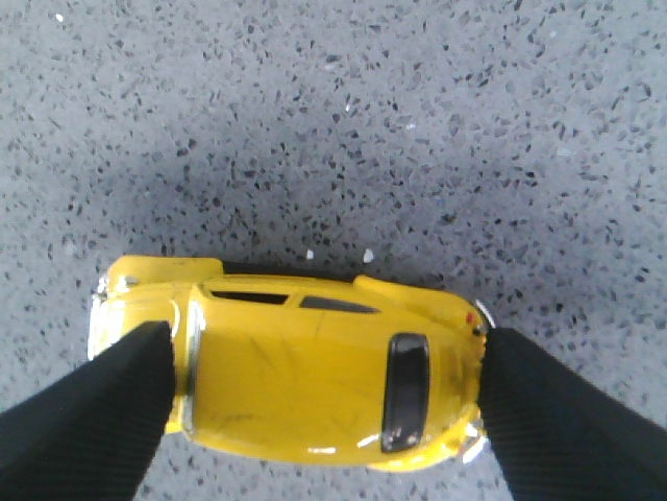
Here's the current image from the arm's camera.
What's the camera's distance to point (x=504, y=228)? Roughly 0.144 m.
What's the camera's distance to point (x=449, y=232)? Roughly 0.147 m.
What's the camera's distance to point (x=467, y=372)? Roughly 0.112 m.
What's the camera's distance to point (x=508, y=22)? Roughly 0.145 m.
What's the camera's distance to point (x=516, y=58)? Roughly 0.145 m.
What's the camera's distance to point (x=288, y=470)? Roughly 0.151 m.
